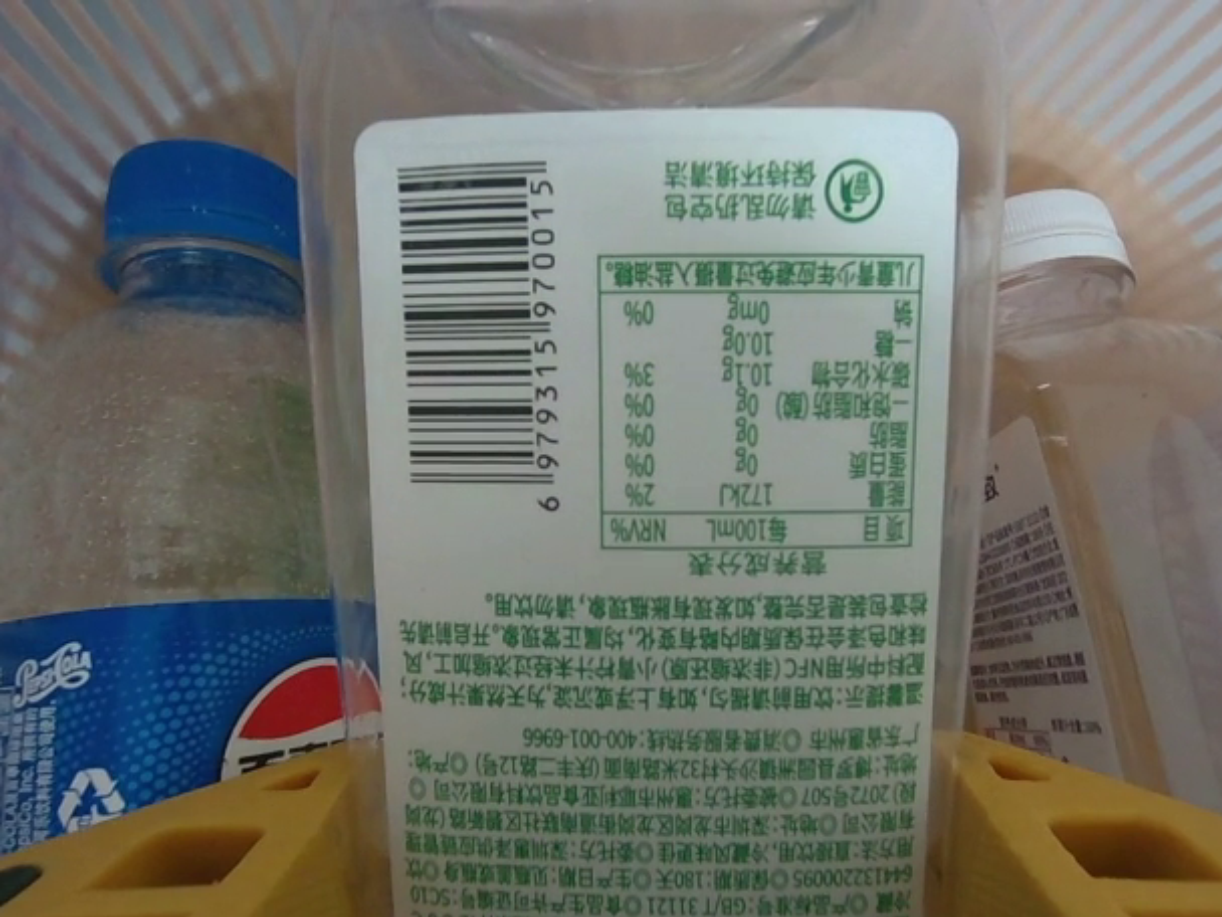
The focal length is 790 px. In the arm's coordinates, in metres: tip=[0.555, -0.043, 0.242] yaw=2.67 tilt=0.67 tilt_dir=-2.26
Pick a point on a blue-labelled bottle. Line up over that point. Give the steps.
Blue-labelled bottle: pixel (167, 628)
Going straight down, the gripper lands at: (650, 777)
Offset right in the picture ≈ -0.069 m
Offset up in the picture ≈ 0.019 m
Picture right, in the arm's axes = (cos(yaw), sin(yaw)) = (cos(2.67), sin(2.67)) = (-0.891, 0.454)
Picture up, in the arm's axes = (-sin(yaw), cos(yaw)) = (-0.454, -0.891)
Move = offset right × picture right + offset up × picture up = -0.069 × (-0.891, 0.454) + 0.019 × (-0.454, -0.891) = (0.053, -0.048) m
New position = tip + move = (0.555, -0.043) + (0.053, -0.048) = (0.608, -0.091) m
Distance to move = √(0.053² + (-0.048)²) = 0.072 m
Lined up to begin with (within 0.02 m)? 0.072 ≥ 0.02, so no
